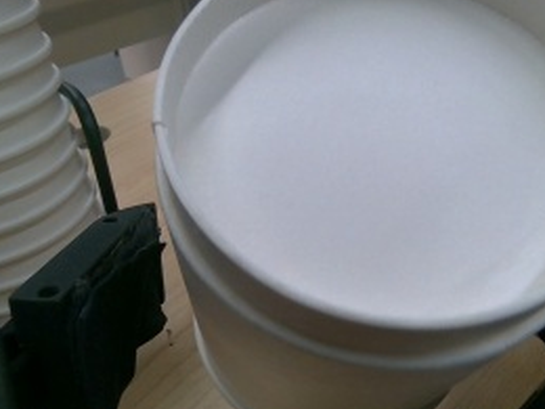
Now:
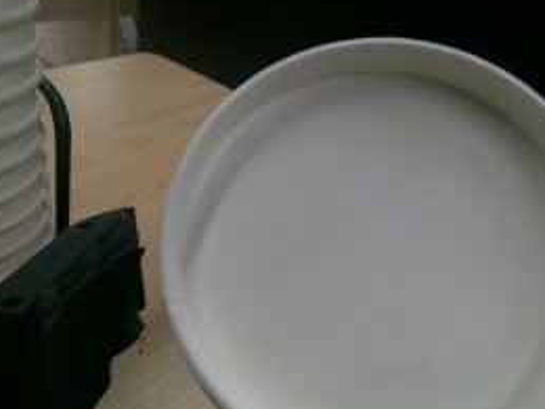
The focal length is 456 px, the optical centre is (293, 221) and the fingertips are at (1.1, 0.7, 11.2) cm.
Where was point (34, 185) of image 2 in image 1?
[77, 191]
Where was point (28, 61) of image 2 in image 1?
[40, 67]
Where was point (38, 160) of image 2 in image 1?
[78, 165]
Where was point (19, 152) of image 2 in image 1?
[54, 159]
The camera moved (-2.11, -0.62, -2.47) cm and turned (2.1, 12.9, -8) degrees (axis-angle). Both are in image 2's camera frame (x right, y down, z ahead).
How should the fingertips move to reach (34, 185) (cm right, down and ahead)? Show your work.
In image 1: (77, 191)
Lens distortion: small
With the camera's turn undone = (77, 191) rotated by (-2.1, -12.9, 8) degrees = (-59, 163)
Parallax in x = -59 - 34 = -93 px
Pixels from centre = -59 - 293 = -352 px
Depth = (focal length · move right - pixels from centre · move ahead) / parallax = (456 · (-2.11) - (-352) · (-2.47)) / (-93) = (-962.16 - 869.44) / (-93) = -1831.6 / (-93) = 19.7 cm
Right of the camera = (x - centre x) · depth / focal length = (34 - 293) · 19.7 / 456 = -11.2 cm
Down from the camera = (y - centre y) · depth / focal length = (185 - 221) · 19.7 / 456 = -1.6 cm
Offset = (right, down, depth) - fingertips = (-11.2, -1.6, 19.7) - (1.1, 0.7, 11.2) = (-12.3, -2.3, 8.5) cm
Between the fingers? no
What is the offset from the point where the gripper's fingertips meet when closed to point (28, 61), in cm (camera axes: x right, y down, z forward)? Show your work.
In image 1: (40, 67)
Lens distortion: small
With the camera's turn undone = (40, 67) rotated by (-2.1, -12.9, 8) degrees = (-82, 15)
Parallax in x = -82 - 28 = -110 px
Pixels from centre = -82 - 293 = -375 px
Depth = (focal length · move right - pixels from centre · move ahead) / parallax = (456 · (-2.11) - (-375) · (-2.47)) / (-110) = (-962.16 - 926.25) / (-110) = -1888.41 / (-110) = 17.2 cm
Right of the camera = (x - centre x) · depth / focal length = (28 - 293) · 17.2 / 456 = -10.0 cm
Down from the camera = (y - centre y) · depth / focal length = (61 - 221) · 17.2 / 456 = -6.0 cm
Offset = (right, down, depth) - fingertips = (-10.0, -6.0, 17.2) - (1.1, 0.7, 11.2) = (-11.1, -6.7, 6.0) cm
Between the fingers? no
